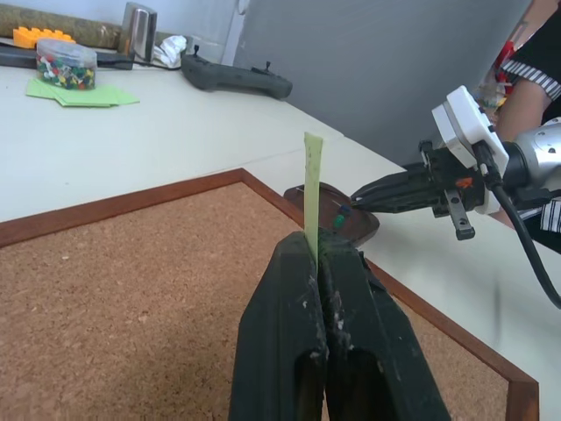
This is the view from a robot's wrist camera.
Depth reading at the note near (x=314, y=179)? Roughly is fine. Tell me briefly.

Close to 90 mm.

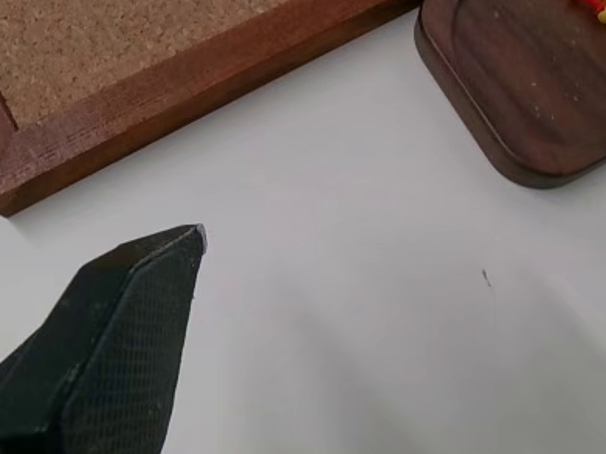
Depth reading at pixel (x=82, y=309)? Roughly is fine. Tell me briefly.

Close to 72 mm.

